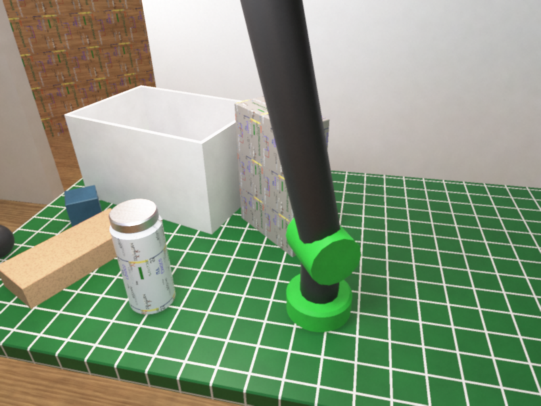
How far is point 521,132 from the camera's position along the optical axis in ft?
3.454

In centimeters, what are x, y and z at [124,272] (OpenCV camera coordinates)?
(-18.4, 8.7, 52.0)

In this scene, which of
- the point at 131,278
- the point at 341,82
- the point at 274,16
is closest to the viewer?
the point at 274,16

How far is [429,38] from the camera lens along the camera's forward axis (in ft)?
3.237

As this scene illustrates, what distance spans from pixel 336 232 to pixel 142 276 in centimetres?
24.8

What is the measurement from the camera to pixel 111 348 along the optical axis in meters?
0.513

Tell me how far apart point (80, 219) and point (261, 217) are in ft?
1.054

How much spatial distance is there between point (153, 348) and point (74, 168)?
222.7cm

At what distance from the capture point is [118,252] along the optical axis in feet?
1.654

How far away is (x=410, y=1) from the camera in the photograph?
95.5cm

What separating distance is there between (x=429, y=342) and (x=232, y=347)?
0.245 m

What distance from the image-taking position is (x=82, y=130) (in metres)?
0.740

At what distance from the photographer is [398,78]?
41.27 inches

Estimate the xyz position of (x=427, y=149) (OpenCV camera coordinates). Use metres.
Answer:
(0.429, -0.145, 1.129)

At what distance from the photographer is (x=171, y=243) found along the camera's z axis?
69.4 cm

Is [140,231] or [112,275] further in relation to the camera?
[112,275]

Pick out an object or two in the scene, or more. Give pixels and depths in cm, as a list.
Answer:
- jar (143, 255): 50.2 cm
- block (82, 204): 71.5 cm
- box (59, 260): 59.9 cm

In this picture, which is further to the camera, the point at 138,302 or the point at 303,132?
the point at 138,302
